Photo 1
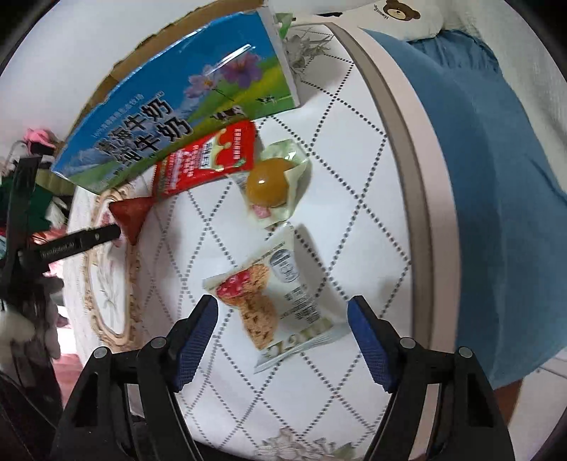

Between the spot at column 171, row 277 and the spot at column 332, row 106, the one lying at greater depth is the spot at column 171, row 277.
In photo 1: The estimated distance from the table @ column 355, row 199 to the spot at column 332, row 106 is 9 cm.
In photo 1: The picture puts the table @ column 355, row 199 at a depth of 16 cm.
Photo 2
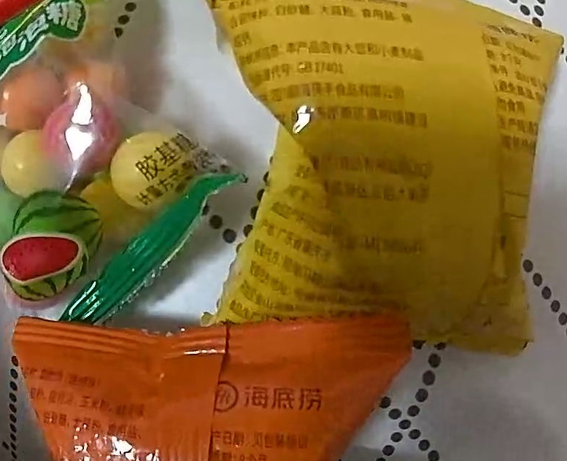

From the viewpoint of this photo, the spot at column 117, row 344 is 8 cm away.
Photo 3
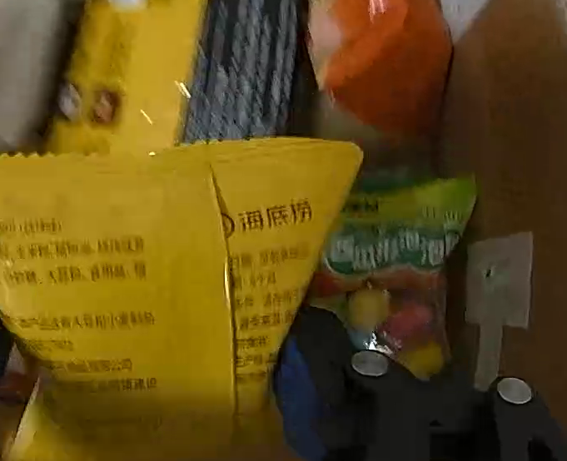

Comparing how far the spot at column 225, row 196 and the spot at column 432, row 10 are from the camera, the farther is the spot at column 432, row 10.
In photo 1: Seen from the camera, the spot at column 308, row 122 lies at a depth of 18 cm.
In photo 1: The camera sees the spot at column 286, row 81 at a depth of 16 cm.
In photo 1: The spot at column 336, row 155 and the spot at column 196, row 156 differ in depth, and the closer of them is the spot at column 336, row 155.
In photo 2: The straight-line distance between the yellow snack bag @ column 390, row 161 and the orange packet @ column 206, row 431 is 6 cm.
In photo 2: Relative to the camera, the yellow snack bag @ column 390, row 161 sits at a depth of 9 cm.
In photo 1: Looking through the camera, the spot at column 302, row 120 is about 18 cm away.
